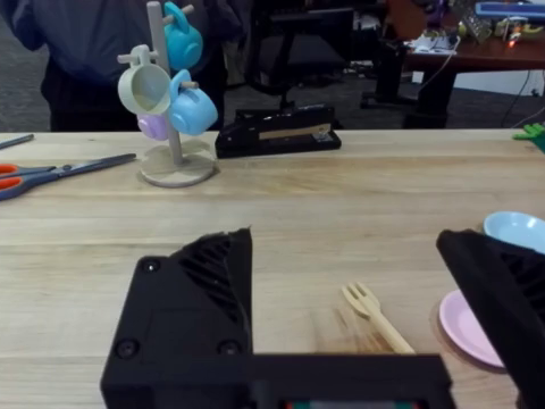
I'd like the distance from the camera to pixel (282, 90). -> Estimated at 83.9 inches.
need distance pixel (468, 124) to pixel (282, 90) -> My estimate is 48.2 inches.
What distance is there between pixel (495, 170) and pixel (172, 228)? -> Around 17.2 inches.
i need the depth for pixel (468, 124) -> Close to 101.4 inches.
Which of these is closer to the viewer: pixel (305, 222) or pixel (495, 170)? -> Pixel (305, 222) is the nearer one.
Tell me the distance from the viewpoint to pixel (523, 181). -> Maybe 22.0 inches.
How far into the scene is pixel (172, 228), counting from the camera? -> The depth is 18.0 inches.
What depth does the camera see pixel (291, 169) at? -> 22.3 inches or so.
